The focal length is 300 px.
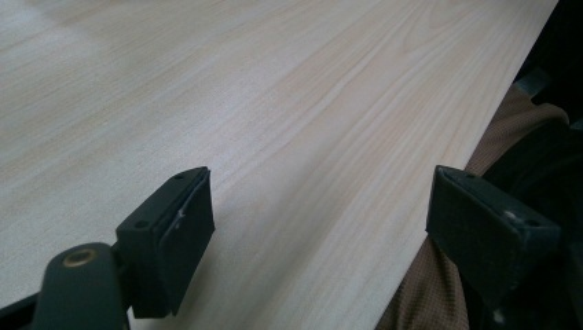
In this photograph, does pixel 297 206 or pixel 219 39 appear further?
pixel 219 39

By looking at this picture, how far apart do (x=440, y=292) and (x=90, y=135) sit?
0.715ft

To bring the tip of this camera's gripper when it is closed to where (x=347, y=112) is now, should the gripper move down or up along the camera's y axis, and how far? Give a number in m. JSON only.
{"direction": "up", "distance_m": 0.036}

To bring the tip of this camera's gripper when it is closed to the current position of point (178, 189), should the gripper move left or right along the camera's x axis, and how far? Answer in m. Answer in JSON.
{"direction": "left", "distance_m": 0.039}

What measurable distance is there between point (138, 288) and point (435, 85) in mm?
193

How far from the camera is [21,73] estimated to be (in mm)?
122

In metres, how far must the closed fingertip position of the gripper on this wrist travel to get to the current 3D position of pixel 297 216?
0.024

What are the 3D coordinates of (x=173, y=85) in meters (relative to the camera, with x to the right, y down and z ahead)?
(-0.055, -0.037, 0.139)

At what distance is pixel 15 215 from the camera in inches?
4.06

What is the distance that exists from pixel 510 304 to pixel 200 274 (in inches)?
3.78

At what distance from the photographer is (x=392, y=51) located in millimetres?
191

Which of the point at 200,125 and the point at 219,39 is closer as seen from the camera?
the point at 200,125

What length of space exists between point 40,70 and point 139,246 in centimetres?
11.2

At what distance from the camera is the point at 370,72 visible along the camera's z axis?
0.584 feet

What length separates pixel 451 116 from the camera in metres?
0.182

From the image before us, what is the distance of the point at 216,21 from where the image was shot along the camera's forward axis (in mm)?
160

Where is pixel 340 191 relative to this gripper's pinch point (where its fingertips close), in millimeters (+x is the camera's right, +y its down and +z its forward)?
(13, 5, 28)

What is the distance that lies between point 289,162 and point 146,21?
101 mm

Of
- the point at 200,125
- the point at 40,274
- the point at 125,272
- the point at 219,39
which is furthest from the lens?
the point at 219,39

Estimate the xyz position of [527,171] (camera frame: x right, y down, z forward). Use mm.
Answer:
(193, 5, 243)

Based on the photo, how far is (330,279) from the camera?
0.125 metres

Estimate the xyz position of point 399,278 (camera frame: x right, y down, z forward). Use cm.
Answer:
(4.8, 5.0, 13.3)

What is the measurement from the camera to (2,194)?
10.4 cm

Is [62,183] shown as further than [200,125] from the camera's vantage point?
No

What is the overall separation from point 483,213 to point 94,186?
0.129 m

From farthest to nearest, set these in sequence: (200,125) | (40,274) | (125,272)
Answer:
(200,125), (40,274), (125,272)

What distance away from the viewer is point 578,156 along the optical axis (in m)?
0.238
